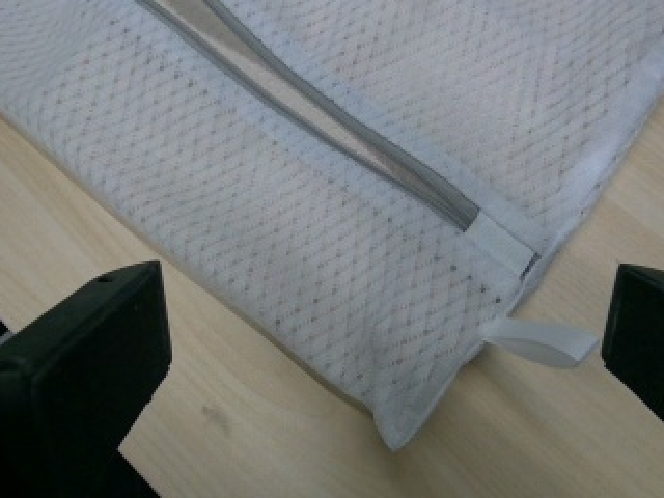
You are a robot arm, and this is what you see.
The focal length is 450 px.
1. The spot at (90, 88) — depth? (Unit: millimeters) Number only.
199
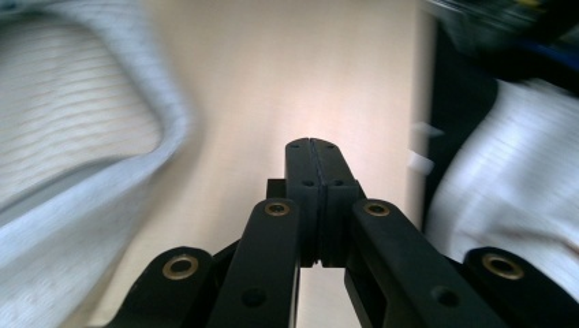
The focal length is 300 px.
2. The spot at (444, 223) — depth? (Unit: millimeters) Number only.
170
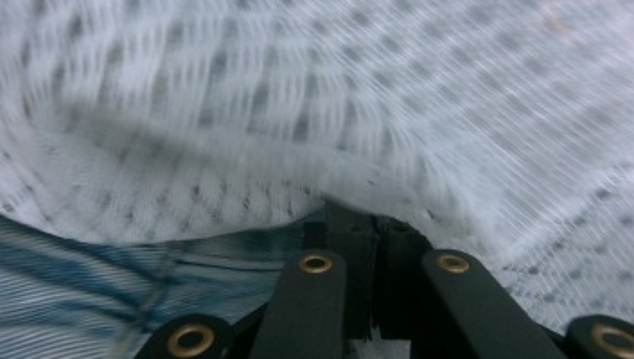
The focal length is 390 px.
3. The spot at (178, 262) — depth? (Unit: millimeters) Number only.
118
